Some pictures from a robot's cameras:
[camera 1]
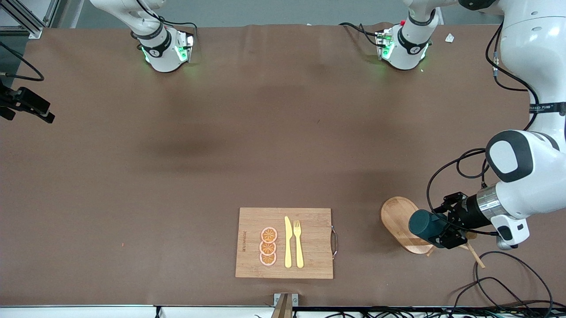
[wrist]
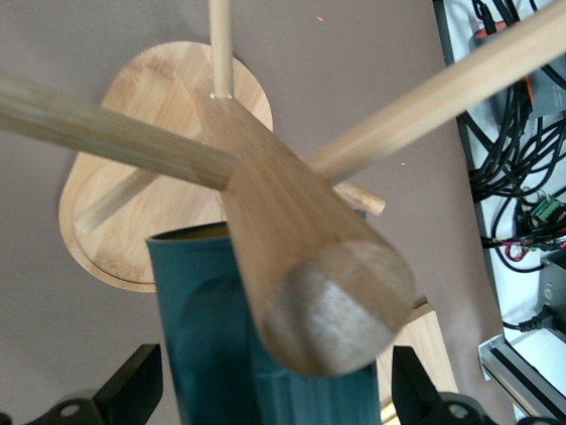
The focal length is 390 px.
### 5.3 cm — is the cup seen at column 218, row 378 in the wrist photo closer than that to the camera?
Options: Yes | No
No

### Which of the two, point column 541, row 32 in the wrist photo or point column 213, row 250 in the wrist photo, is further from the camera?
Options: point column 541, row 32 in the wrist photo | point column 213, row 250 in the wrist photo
point column 213, row 250 in the wrist photo

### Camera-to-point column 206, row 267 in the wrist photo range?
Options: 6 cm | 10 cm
10 cm

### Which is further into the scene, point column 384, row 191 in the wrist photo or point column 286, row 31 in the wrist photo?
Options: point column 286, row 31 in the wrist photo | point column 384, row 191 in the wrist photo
point column 384, row 191 in the wrist photo

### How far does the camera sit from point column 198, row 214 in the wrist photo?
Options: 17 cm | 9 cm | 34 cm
34 cm

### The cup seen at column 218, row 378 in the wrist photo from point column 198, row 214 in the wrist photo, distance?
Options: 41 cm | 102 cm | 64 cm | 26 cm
26 cm

